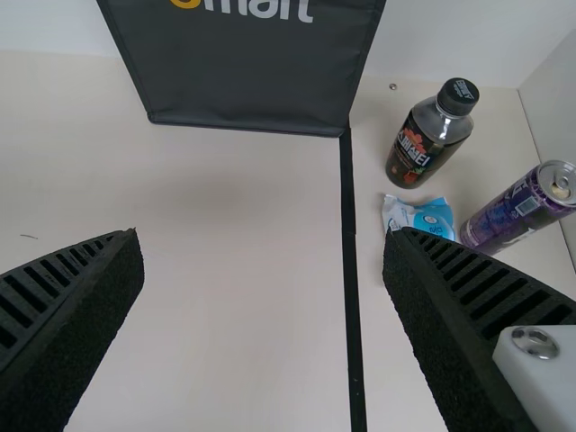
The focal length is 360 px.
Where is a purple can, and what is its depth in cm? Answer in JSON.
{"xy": [520, 208], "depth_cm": 37.6}
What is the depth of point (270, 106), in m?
0.495
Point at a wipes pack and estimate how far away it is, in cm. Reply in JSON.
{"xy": [418, 217], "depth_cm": 43.0}
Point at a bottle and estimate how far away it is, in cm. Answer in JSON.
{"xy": [429, 135], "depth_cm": 40.9}
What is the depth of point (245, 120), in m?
0.523
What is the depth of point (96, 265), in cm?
9.0
